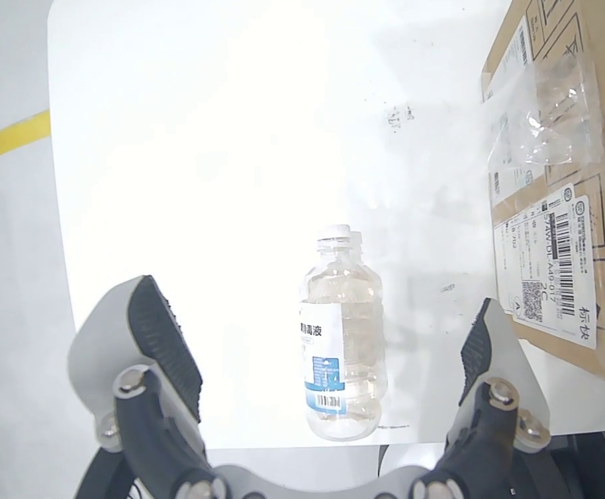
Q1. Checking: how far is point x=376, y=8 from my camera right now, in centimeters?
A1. ~31.9 cm

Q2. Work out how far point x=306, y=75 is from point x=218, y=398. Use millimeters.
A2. ~351 mm

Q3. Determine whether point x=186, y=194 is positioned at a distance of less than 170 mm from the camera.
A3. No

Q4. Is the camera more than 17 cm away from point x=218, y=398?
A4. Yes

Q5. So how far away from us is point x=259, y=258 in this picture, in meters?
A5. ~0.334 m

